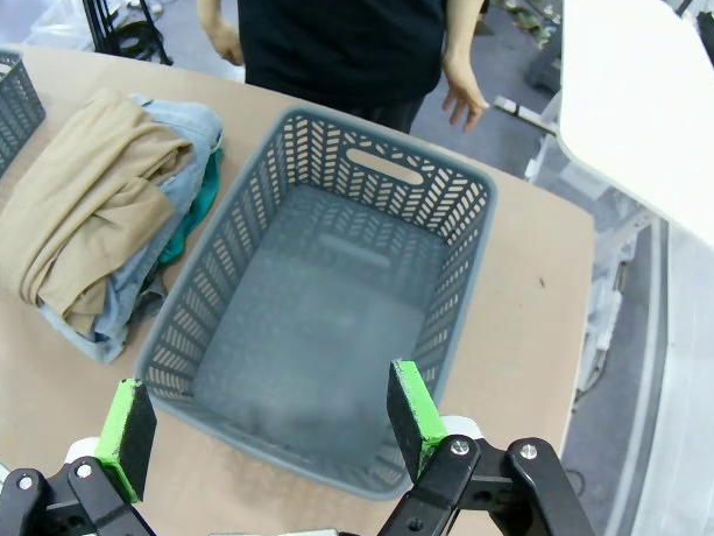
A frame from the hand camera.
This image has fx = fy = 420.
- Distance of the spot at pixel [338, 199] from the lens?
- Roughly 49.4 cm.
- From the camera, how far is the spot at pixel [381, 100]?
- Around 69.0 cm.
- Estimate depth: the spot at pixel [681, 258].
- Roughly 147.7 cm from the viewpoint.
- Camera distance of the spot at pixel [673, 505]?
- Maybe 98.4 cm.
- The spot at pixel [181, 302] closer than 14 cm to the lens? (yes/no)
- No
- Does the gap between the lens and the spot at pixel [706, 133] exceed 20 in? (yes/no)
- Yes
